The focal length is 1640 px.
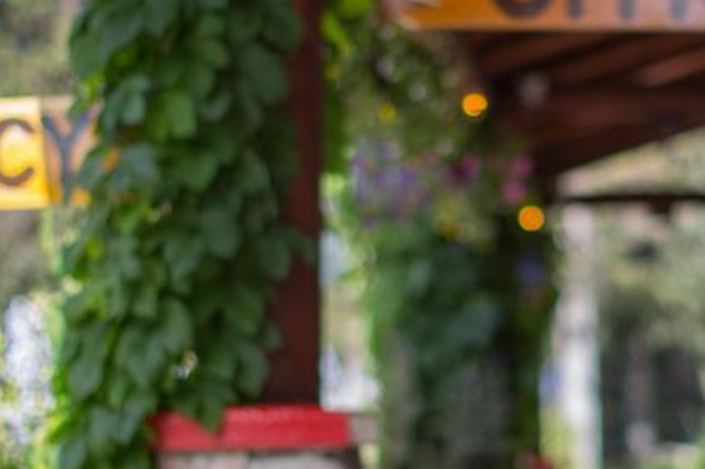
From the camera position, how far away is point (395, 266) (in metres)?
7.86

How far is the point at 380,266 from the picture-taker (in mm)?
7891

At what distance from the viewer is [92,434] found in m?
3.38

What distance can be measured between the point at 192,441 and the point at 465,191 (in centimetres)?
430

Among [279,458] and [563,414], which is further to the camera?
[563,414]

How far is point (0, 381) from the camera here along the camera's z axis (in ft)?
14.0

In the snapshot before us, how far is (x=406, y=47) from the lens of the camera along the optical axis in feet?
21.6

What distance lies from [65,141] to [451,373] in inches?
169

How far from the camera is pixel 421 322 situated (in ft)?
25.7

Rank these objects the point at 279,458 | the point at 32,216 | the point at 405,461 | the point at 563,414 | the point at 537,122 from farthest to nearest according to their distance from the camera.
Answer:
the point at 563,414 > the point at 32,216 > the point at 537,122 > the point at 405,461 > the point at 279,458

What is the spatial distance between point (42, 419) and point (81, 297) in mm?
635

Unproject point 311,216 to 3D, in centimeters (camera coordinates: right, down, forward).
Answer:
(-9, -4, 366)

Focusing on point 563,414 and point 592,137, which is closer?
point 592,137

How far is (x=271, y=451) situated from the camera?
3.45 m

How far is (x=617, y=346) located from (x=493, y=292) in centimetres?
1928

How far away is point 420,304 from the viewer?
7.87 m

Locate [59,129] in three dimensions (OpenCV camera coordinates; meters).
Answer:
(-0.65, -0.23, 3.73)

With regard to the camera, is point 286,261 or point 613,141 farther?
point 613,141

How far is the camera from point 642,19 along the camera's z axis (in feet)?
13.8

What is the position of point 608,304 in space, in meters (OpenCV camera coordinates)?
(4.05, 1.11, 25.72)

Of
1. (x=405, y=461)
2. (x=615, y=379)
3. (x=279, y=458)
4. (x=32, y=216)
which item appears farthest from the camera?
(x=615, y=379)

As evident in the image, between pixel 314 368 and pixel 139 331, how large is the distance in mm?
427

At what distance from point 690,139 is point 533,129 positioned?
36.7 feet
